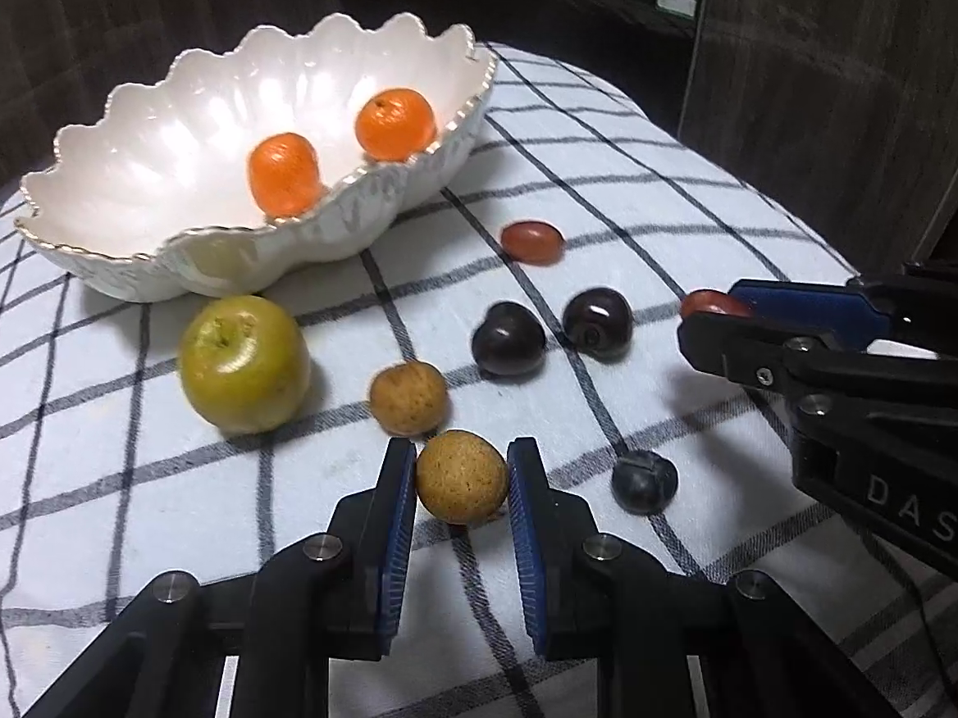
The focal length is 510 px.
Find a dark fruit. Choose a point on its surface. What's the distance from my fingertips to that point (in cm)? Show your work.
Where the fingertips would meet: at (459, 456), depth ≈ 13.1 cm
Dark fruit: at (509, 338), depth ≈ 17.5 cm
Forward = object depth - fingertip depth = 17.5 - 13.1 = 4.4 cm
Right of the fingertips ≈ 1.7 cm
Down from the fingertips ≈ -3.0 cm
Distance = √(forward² + right² + down²) = √(4.4² + 1.7² + (-3.0)²) = 5.6 cm
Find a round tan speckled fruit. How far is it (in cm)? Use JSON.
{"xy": [459, 468], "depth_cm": 10.7}
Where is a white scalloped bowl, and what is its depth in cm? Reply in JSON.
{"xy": [145, 205], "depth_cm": 27.2}
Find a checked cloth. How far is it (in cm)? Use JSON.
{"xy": [54, 471], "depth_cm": 15.6}
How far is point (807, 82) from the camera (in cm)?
37.4
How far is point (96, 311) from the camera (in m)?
0.219
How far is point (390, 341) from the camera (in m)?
0.202
